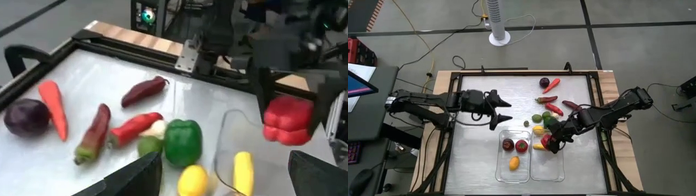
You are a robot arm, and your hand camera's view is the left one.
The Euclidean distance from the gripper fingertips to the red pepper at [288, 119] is 21 cm.
